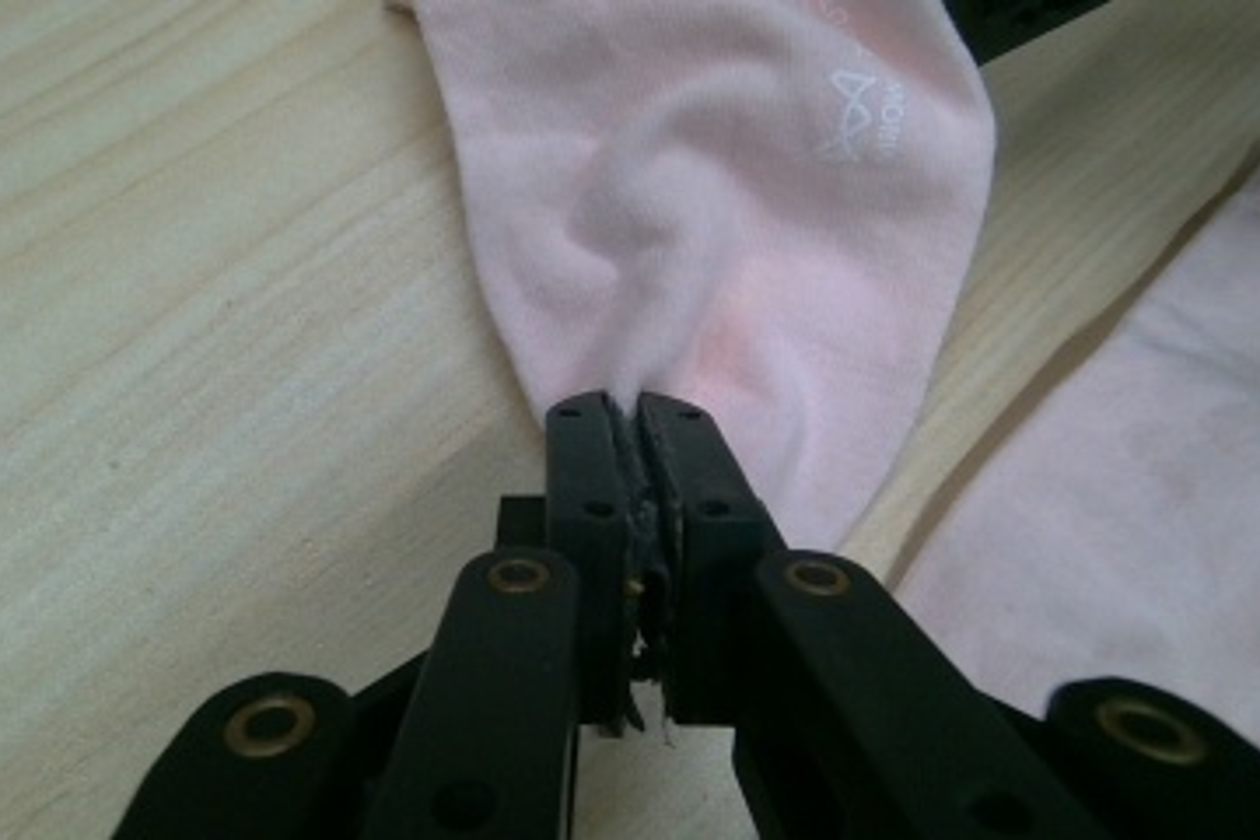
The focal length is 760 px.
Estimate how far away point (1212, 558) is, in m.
0.123
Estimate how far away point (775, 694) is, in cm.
6.6
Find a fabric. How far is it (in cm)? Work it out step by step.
Position in the image: (722, 152)
Endpoints: (481, 273), (960, 273)
Apparent size = 960 - 481 = 479 px
Actual size ≈ 6.9 cm
Distance = focal length * actual size / apparent size = 760 * 6.9 / 479 = 10.9 cm
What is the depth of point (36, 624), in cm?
10.3
